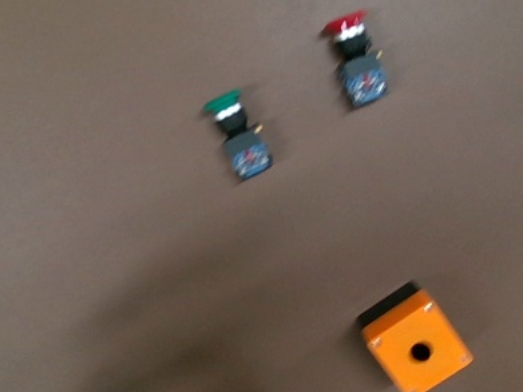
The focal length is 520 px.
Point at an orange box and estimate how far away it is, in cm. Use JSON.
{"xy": [408, 333], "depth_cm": 48.7}
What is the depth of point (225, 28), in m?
0.477
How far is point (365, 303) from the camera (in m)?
0.545
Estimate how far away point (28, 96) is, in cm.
48.6
